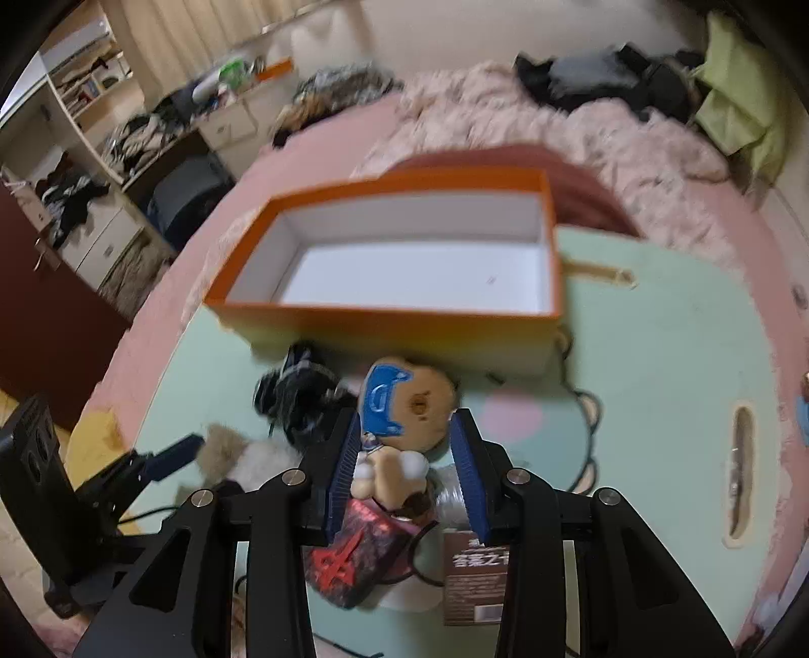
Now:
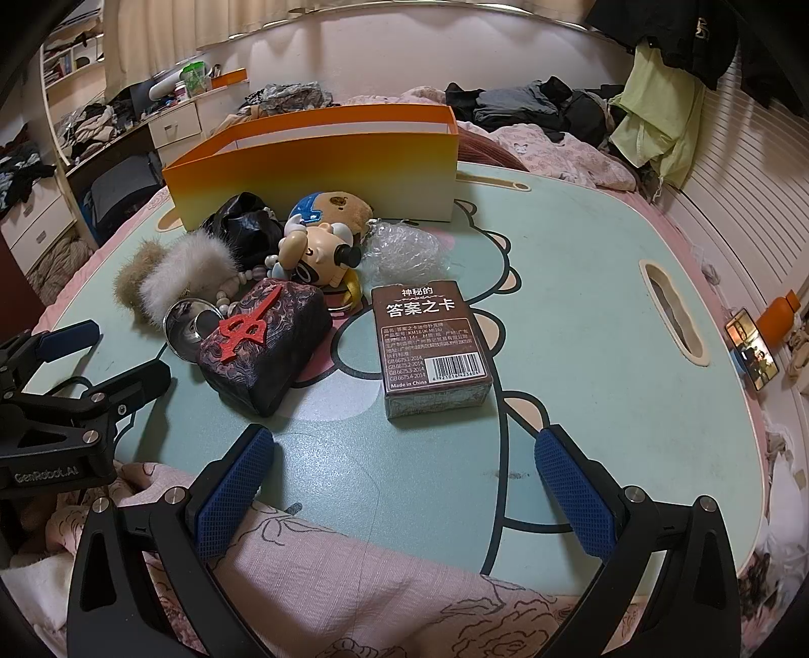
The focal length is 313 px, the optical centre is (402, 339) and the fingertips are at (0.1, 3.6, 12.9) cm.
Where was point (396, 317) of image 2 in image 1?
[461, 567]
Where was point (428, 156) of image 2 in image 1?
[520, 330]
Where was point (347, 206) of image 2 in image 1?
[430, 412]
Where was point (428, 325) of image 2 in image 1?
[486, 577]
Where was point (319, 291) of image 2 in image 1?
[396, 531]
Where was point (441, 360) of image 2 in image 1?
[488, 607]
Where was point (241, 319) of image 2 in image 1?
[332, 556]
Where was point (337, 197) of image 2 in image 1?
[418, 395]
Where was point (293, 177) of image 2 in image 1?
[362, 330]
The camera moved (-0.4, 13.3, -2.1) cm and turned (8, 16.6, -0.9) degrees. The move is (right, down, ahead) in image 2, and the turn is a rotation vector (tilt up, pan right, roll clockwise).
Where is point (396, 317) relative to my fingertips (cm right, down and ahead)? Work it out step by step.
Match in image 1: (461, 567)
Lens distortion: too large to triangulate
Depth by eye ≈ 12.6 cm
Right of the camera = (x − centre x) × depth / focal length = (396 − 402) × 12.6 / 313 = -0.2 cm
Down from the camera = (y − centre y) × depth / focal length = (317 − 339) × 12.6 / 313 = -0.9 cm
From the fingertips = (right, down, depth) − fingertips = (-0.2, -0.9, 12.6) − (0.1, 3.6, 12.9) = (-0.3, -4.5, -0.3) cm
Between the fingers? no
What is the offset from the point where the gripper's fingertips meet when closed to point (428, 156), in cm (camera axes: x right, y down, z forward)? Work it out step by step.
Match in image 1: (520, 330)
Lens distortion: too large to triangulate
Depth by eye ≈ 17.0 cm
Right of the camera ≈ 1.6 cm
Down from the camera ≈ -11.4 cm
From the fingertips = (right, down, depth) − fingertips = (1.6, -11.4, 17.0) − (0.1, 3.6, 12.9) = (1.5, -15.0, 4.1) cm
Between the fingers? no
